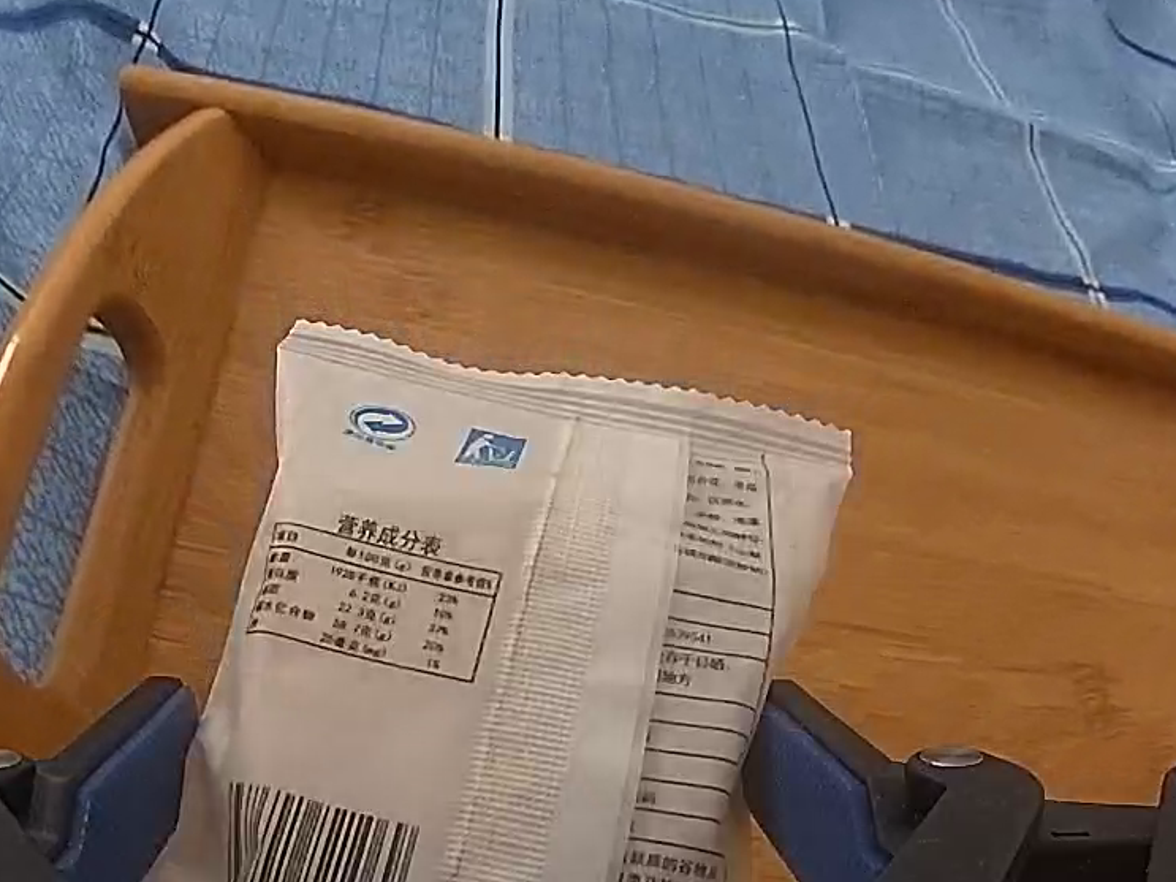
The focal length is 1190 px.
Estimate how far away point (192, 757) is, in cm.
13.4
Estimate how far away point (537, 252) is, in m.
0.297
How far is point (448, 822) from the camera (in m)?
0.131
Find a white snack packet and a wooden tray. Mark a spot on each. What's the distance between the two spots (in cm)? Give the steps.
White snack packet: pixel (531, 618), depth: about 14.2 cm
Wooden tray: pixel (990, 524), depth: about 27.8 cm
Difference across the image: about 12.2 cm
Depth difference = 27.8 - 14.2 = 13.6 cm
Total distance = sqrt(difference across the image^2 + depth difference^2) = sqrt(12.2^2 + 13.6^2) = 18.3 cm
